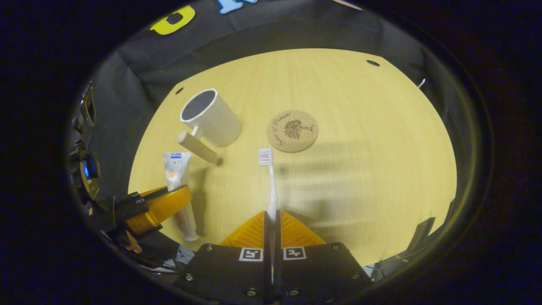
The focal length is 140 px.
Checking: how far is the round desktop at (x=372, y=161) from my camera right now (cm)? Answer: 17.9 centimetres
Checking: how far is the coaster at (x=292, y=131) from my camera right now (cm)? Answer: 23.4 centimetres
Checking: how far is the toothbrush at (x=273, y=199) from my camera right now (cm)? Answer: 14.8 centimetres
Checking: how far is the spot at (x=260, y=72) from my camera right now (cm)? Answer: 35.6 centimetres
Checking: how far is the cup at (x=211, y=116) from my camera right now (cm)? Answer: 18.0 centimetres
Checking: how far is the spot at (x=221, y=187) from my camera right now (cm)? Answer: 22.4 centimetres
